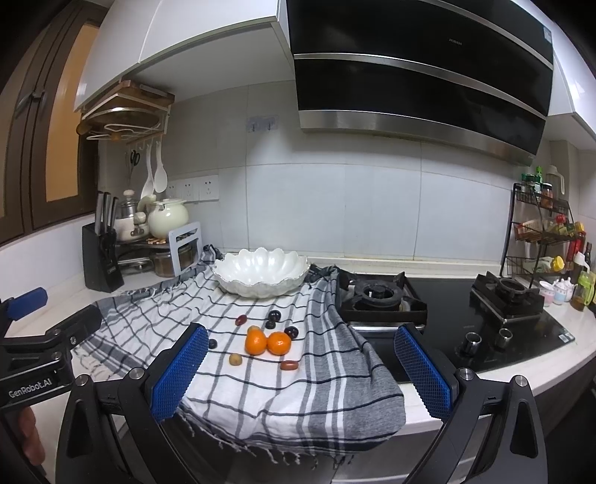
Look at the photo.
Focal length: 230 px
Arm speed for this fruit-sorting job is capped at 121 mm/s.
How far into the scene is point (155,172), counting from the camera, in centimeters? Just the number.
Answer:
65.6
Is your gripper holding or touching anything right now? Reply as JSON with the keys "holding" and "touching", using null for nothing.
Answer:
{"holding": null, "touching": null}
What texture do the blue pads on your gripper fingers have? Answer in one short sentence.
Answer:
The blue pads are covered in a fine grid of small raised bumps.
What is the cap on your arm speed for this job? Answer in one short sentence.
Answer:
My arm speed is capped at 121 mm/s.
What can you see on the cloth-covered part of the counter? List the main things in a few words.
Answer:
White scalloped bowl, two orange fruits, several small dark, reddish and tan fruits.
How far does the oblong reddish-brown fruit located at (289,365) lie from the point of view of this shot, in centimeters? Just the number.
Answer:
34.9
